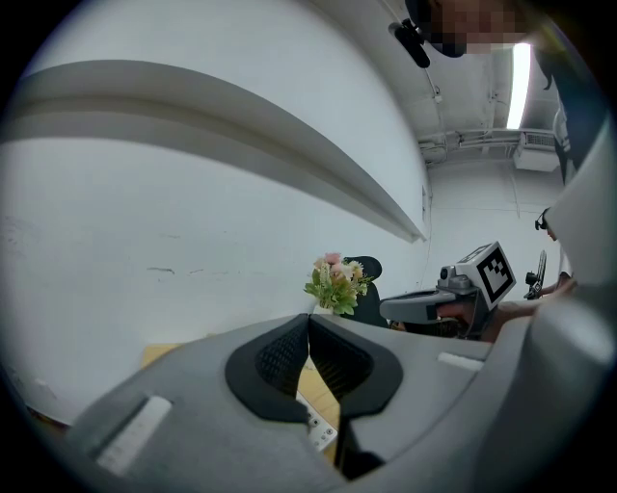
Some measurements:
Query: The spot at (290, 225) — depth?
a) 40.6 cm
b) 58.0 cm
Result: b
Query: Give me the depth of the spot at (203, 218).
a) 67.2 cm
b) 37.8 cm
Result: b
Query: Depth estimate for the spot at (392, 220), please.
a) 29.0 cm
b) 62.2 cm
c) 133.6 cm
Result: c
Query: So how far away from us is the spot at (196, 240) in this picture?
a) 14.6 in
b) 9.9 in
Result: a
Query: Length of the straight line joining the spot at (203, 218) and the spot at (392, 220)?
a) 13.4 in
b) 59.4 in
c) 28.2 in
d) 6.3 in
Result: b
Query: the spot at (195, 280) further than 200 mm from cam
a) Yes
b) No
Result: a
